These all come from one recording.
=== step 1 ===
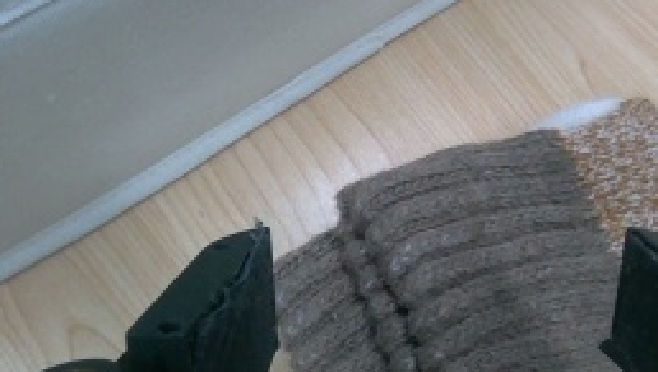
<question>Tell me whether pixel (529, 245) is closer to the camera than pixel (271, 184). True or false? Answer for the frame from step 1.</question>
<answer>true</answer>
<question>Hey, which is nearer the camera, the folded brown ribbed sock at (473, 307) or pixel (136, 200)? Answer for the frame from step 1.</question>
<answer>The folded brown ribbed sock at (473, 307) is in front.</answer>
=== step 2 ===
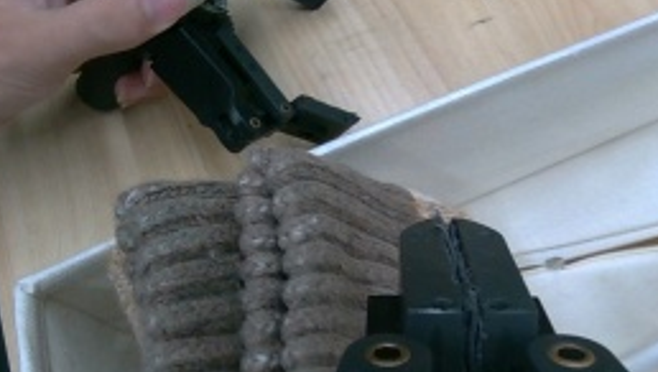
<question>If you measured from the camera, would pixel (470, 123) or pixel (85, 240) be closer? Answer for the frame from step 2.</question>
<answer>pixel (470, 123)</answer>
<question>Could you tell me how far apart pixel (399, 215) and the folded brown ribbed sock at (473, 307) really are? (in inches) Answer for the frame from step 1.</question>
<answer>~1.1 inches</answer>
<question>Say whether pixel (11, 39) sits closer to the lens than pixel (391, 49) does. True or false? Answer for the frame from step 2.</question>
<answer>true</answer>
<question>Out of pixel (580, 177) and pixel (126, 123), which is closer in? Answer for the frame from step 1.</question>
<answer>Pixel (580, 177) is closer.</answer>
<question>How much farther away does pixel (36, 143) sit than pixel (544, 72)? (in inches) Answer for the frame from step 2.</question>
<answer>Pixel (36, 143) is farther by 5.0 inches.</answer>
